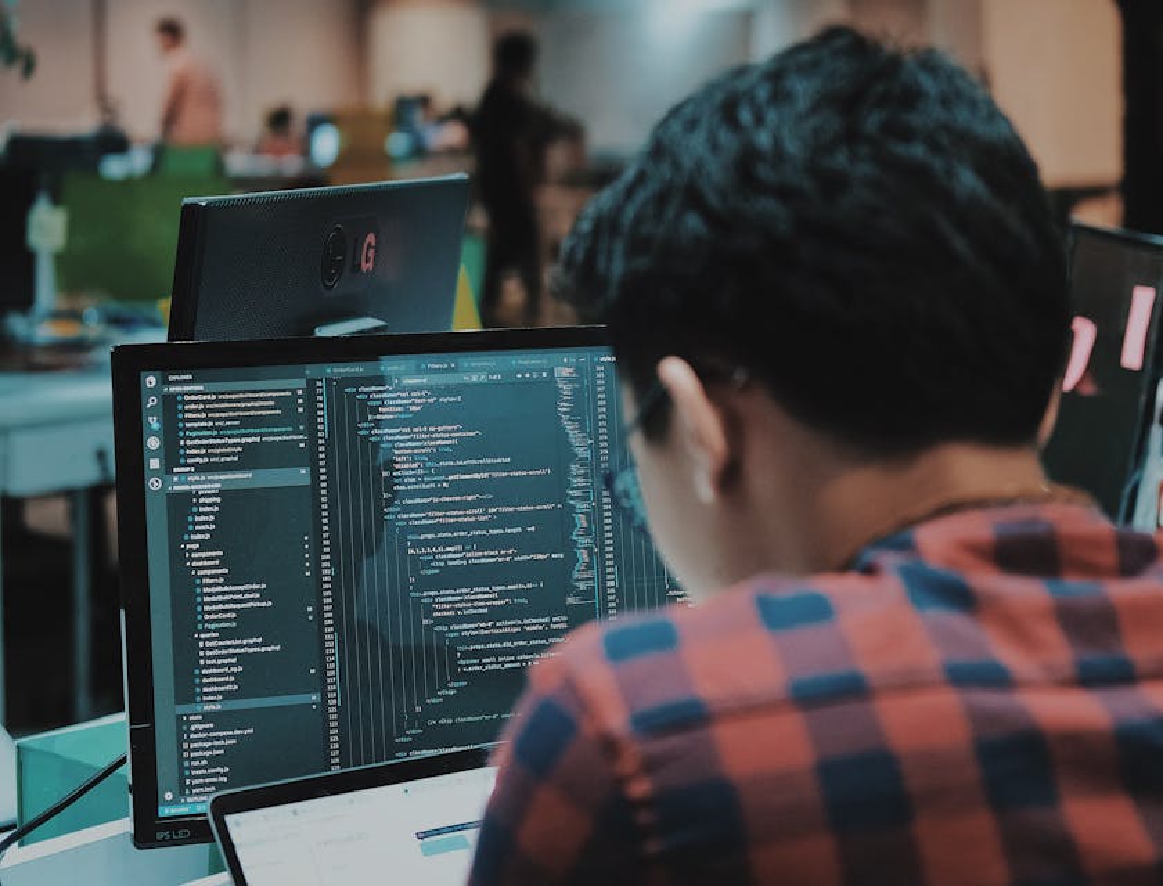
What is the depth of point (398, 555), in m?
1.41
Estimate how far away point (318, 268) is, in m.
1.73
